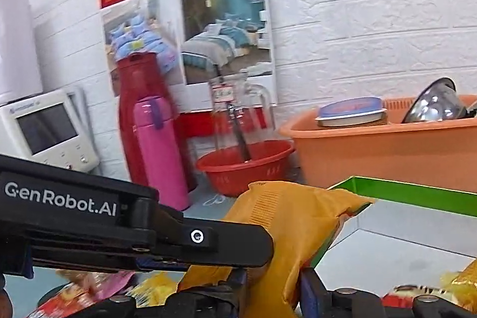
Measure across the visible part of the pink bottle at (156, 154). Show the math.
Physical size ~ 6.2 cm
Edge pixels: (142, 158), (179, 150)
Size in the image = sqrt((179 - 142)**2 + (158 - 150)**2) = 38 px
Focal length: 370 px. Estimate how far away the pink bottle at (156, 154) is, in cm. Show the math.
Depth = focal length * physical size / size in the image = 370 * 6.2 / 38 = 60.4 cm
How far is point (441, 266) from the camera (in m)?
0.32
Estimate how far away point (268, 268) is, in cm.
13.4
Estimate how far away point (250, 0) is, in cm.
63.0
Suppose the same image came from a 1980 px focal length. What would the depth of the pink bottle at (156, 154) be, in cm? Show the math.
Depth = focal length * physical size / size in the image = 1980 * 6.2 / 38 = 323.1 cm
